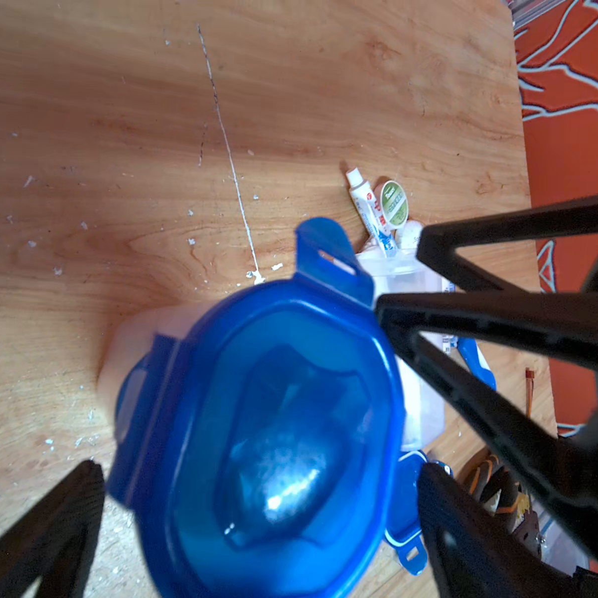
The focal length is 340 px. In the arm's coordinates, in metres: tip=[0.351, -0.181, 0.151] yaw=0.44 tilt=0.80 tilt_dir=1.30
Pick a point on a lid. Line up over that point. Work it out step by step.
Lid: at (402, 534)
Where the gripper would land: (145, 398)
Offset right in the picture ≈ 0.241 m
Offset up in the picture ≈ -0.145 m
Picture right, in the arm's axes = (cos(yaw), sin(yaw)) = (cos(0.44), sin(0.44)) = (0.905, 0.426)
Picture up, in the arm's axes = (-sin(yaw), cos(yaw)) = (-0.426, 0.905)
Move = offset right * picture right + offset up * picture up = 0.241 * (0.905, 0.426) + (-0.145) * (-0.426, 0.905) = (0.280, -0.029) m
New position = tip + move = (0.351, -0.181) + (0.280, -0.029) = (0.631, -0.210) m
Distance to move = sqrt(0.280^2 + (-0.029)^2) = 0.281 m
Lined up already (within 0.02 m)? 0.281 >= 0.02, so no
